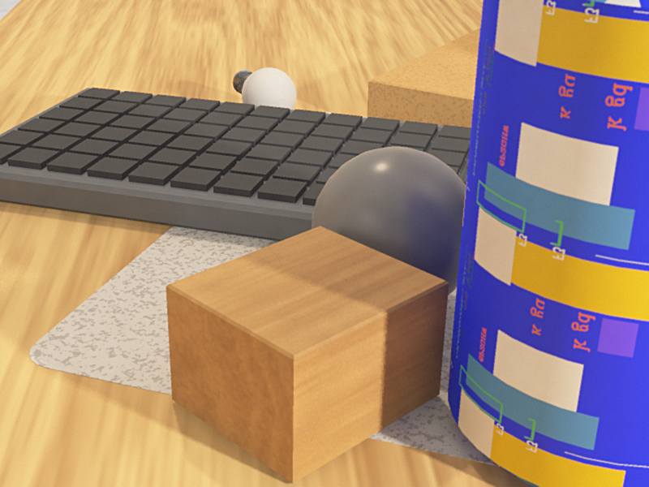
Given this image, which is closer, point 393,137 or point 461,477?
point 461,477

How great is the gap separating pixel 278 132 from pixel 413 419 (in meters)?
0.209

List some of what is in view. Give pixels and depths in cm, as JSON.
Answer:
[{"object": "bulb", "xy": [265, 88], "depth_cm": 50.1}]

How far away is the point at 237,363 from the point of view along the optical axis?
0.251 metres

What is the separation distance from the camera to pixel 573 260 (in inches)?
8.43

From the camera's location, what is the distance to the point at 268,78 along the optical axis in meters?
0.502

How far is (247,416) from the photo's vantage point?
0.254 metres

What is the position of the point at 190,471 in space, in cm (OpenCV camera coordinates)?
(-3.5, 6.0, 25.3)

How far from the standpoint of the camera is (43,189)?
0.402m

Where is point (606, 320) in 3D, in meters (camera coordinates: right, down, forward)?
(0.063, 0.017, 0.216)

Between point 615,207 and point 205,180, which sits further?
point 205,180

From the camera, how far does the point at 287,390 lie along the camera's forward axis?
0.780 feet

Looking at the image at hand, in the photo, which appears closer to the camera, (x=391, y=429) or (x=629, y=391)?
(x=629, y=391)

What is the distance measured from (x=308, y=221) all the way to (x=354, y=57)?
12.02 inches

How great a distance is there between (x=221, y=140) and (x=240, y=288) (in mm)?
188

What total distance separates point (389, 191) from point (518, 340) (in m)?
0.084

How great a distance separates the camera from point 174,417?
0.275 metres

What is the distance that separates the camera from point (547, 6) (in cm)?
20.0
